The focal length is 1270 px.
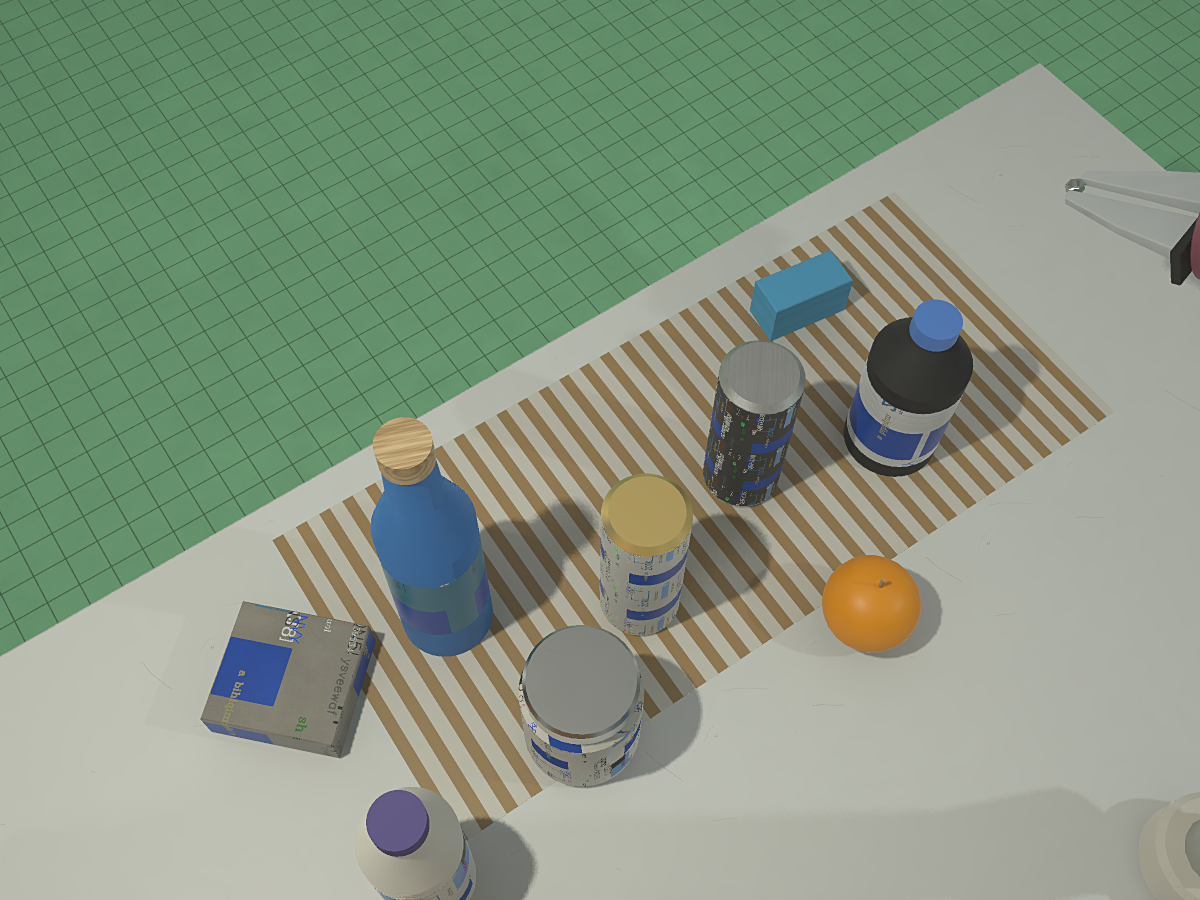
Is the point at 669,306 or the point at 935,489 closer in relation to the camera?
the point at 935,489

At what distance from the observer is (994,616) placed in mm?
844

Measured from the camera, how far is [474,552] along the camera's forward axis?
730 mm

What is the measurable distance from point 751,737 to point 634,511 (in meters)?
0.18

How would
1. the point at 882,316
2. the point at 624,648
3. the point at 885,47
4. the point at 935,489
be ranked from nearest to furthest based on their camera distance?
the point at 624,648 → the point at 935,489 → the point at 882,316 → the point at 885,47

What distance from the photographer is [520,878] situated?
761mm

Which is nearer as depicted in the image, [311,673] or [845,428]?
[311,673]

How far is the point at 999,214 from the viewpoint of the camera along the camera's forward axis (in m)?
1.01

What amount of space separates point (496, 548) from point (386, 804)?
258mm

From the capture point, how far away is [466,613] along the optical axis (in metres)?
0.78

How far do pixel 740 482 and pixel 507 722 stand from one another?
0.22 metres

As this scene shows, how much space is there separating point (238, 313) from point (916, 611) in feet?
3.94

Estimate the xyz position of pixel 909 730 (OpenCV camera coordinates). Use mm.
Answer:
(196, 177, 806)

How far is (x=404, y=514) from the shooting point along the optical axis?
2.218ft

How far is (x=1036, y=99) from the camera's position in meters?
1.07

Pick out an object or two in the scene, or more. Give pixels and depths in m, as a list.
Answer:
- bottle (428, 544): 0.693 m
- jar (581, 705): 0.709 m

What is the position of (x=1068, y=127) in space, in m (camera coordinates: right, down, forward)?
(0.387, -0.266, 1.052)

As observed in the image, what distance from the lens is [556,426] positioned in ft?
2.99
